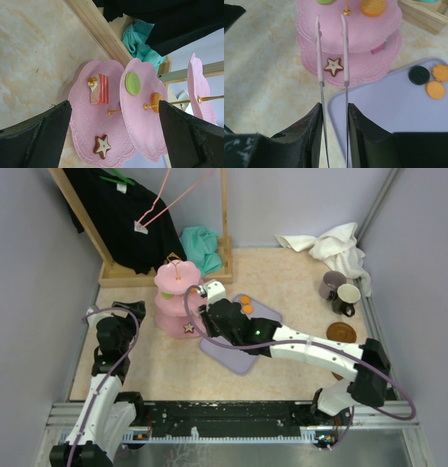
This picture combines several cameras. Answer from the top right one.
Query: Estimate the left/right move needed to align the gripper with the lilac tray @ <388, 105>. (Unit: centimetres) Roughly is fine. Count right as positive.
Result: 12
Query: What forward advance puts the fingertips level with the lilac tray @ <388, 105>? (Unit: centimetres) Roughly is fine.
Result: 11
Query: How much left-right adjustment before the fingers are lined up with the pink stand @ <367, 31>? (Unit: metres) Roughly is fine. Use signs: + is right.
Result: 0.05
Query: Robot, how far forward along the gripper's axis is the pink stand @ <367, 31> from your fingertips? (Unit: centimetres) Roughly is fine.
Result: 18
